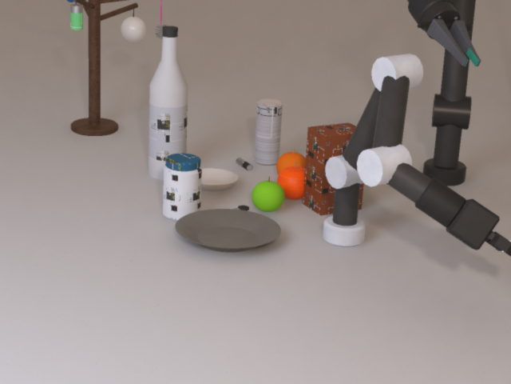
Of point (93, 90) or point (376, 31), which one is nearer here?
point (93, 90)

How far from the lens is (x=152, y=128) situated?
2.123 meters

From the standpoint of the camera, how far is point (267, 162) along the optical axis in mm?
2257

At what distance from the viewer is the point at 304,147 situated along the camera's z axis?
2.400 meters

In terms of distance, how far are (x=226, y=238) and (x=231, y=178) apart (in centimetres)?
29.5

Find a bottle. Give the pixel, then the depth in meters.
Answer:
(167, 106), 2.095 meters

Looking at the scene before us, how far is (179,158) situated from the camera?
1920mm

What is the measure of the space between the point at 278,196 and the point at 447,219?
0.475 metres

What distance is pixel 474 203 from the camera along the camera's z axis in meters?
1.539

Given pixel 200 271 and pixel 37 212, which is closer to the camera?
pixel 200 271

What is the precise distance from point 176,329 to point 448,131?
873 mm

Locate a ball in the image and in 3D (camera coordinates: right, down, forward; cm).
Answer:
[133, 29], at (-27.6, -36.8, 242.4)

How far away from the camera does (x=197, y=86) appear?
2.877 meters

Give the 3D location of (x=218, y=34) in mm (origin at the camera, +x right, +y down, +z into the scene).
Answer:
(-123, -523, 3547)

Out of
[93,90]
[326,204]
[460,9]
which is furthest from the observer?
[93,90]

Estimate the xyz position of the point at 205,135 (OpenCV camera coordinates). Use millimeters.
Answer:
(-114, -129, 2449)

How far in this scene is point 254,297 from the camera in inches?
65.09

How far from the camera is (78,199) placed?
6.619 feet

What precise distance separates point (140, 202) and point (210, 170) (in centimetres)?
20.2
